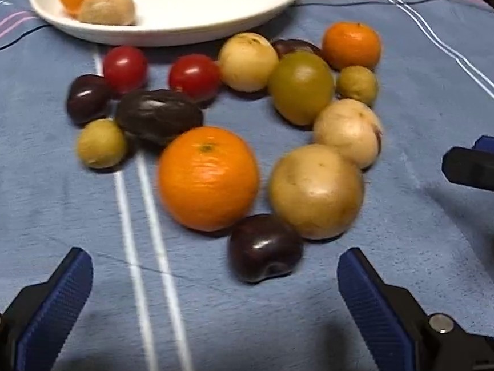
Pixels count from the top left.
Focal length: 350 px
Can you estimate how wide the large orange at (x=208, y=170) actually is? 4 centimeters.
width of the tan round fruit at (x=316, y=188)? 4 centimeters.
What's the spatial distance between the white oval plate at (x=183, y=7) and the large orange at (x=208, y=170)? 20 centimeters.
